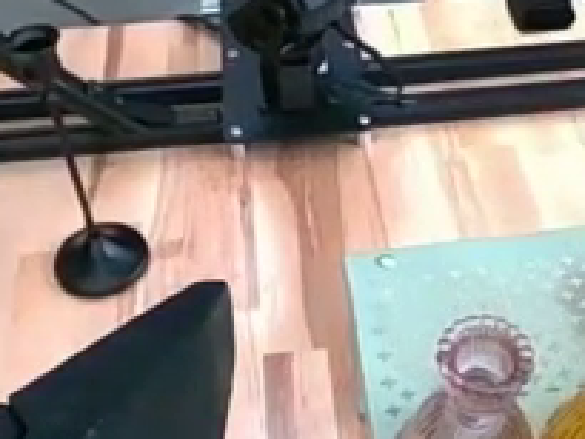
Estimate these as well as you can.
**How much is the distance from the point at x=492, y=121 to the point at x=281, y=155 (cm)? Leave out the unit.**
19.0

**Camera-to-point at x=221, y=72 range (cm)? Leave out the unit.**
85.2

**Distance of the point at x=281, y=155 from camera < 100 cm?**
yes

